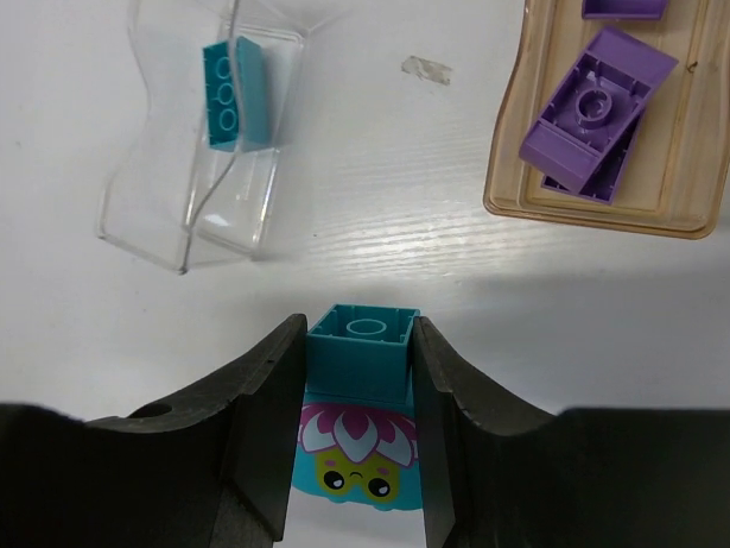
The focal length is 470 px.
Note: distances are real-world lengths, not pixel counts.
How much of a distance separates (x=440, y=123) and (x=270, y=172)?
0.390ft

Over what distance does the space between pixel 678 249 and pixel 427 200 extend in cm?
12.6

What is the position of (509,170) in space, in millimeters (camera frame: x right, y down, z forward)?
(76, -54, 241)

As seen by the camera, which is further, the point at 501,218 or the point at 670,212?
the point at 501,218

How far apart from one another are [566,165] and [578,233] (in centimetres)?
5.4

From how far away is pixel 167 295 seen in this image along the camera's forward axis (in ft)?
1.182

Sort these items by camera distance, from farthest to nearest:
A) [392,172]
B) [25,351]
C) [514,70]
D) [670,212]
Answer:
[25,351], [392,172], [514,70], [670,212]

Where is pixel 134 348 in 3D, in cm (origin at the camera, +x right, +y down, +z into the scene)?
(-18.7, 6.1, 38.2)

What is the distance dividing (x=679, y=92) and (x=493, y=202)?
3.80 inches

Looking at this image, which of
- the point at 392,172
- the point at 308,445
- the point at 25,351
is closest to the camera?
the point at 308,445

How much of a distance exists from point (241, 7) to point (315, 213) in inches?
5.86

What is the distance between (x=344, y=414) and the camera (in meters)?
0.141

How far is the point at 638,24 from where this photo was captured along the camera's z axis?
8.27 inches

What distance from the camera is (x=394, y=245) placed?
0.275 meters

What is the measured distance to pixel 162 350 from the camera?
1.206 ft

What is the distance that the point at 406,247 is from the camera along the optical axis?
272mm

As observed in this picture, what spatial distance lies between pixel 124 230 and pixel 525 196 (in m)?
0.309

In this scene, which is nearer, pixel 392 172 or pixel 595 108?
pixel 595 108

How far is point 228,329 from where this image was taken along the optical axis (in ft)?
1.102

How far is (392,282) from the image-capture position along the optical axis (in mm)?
278

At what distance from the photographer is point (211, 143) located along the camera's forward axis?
296 mm

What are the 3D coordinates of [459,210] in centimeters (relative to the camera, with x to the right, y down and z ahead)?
(5.3, -3.5, 25.6)
